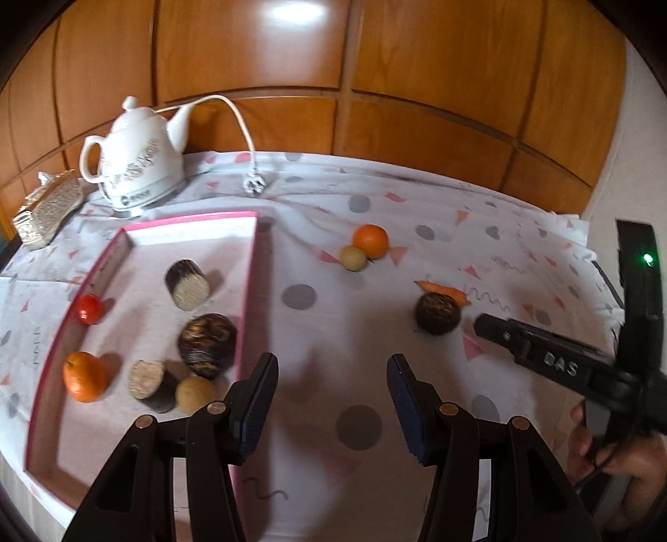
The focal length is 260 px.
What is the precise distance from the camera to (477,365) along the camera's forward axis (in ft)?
0.632

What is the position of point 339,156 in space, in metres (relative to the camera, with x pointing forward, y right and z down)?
(0.426, 0.017, -0.246)

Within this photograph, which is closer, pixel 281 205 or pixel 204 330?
pixel 204 330

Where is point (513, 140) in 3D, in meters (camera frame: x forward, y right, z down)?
(0.379, 0.399, -0.327)

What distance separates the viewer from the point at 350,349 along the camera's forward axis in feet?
0.631

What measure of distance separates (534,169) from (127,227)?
0.787 m

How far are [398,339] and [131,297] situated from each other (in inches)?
10.11

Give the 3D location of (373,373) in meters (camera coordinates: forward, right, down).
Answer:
(0.180, 0.031, 0.061)

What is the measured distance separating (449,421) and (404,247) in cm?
25.7

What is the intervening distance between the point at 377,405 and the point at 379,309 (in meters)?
0.090

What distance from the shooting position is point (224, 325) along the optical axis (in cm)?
16.4

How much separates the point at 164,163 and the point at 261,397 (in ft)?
1.295

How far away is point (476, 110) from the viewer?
0.348 meters

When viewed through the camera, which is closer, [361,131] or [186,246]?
[186,246]

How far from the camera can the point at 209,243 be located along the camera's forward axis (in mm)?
261

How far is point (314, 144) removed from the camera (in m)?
0.427

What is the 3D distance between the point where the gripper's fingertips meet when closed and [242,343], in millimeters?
60

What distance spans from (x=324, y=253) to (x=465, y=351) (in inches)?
6.79

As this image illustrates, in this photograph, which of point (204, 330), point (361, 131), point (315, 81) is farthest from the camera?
point (361, 131)

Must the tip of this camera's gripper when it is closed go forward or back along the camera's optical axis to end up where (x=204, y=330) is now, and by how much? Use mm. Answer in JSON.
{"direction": "forward", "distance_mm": 24}

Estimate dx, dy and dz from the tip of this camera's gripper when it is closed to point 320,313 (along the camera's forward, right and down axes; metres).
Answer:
(0.082, -0.008, -0.016)

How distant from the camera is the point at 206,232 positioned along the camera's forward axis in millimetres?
264

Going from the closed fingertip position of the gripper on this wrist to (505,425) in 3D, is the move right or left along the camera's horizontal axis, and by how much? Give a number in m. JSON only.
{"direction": "right", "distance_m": 0.060}

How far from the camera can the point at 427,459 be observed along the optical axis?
60 millimetres

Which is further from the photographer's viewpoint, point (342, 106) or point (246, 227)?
point (342, 106)

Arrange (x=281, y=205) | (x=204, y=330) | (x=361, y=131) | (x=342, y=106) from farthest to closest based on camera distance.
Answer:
(x=361, y=131)
(x=342, y=106)
(x=281, y=205)
(x=204, y=330)

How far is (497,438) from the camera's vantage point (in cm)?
5.9
